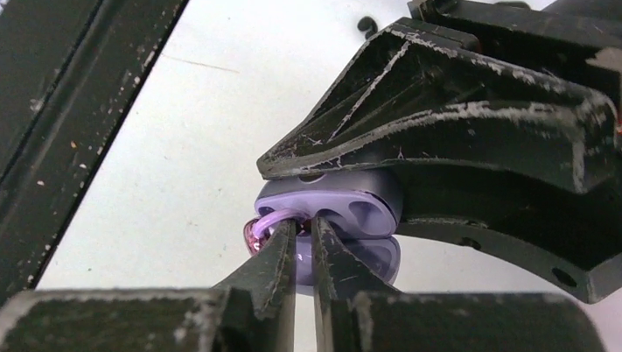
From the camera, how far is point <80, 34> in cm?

It's 33.7 cm away.

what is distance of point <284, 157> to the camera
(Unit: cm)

It's about 15.5 cm away.

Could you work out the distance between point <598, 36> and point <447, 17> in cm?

5.4 cm or so.

